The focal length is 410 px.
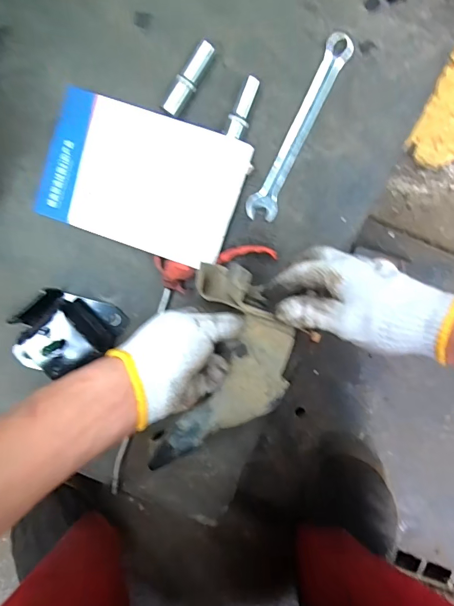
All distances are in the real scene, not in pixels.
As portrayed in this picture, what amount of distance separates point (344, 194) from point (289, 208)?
0.064 meters

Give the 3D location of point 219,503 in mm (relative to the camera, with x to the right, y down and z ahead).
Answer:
(-9, 235, 480)

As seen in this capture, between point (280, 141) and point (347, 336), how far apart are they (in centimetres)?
22.7

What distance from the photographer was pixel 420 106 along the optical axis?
43.5 cm

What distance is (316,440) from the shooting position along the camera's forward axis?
1.625ft

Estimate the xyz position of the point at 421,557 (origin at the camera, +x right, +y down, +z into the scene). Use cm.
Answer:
(24.8, 32.5, 52.1)

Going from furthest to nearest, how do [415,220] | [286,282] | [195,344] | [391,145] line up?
[415,220] > [391,145] > [286,282] > [195,344]

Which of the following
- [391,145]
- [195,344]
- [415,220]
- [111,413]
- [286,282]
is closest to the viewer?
[111,413]

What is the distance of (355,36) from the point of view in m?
0.424

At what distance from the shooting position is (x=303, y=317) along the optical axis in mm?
372

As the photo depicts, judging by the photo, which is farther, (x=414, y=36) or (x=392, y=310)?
(x=414, y=36)

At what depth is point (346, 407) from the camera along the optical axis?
0.498 metres

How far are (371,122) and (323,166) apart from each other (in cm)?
6.6

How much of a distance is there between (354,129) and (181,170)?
193 millimetres

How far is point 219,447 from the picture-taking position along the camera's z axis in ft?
1.564

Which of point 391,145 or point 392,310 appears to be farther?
point 391,145

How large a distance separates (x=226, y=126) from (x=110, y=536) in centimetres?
45.1

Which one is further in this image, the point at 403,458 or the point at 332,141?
the point at 403,458

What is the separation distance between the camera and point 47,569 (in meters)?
0.322

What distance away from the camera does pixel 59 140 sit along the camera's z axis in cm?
44.2

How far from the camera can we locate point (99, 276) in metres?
0.461

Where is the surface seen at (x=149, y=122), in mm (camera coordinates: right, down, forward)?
(-82, -191, 433)

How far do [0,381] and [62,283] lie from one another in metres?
0.134
